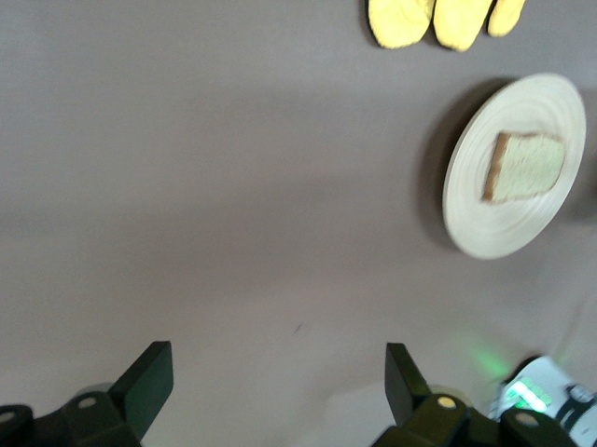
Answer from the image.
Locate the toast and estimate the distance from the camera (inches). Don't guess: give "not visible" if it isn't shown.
(527, 168), 23.5 inches
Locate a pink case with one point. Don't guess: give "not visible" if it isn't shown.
not visible
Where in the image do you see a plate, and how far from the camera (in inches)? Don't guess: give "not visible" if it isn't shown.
(485, 223), 24.6 inches
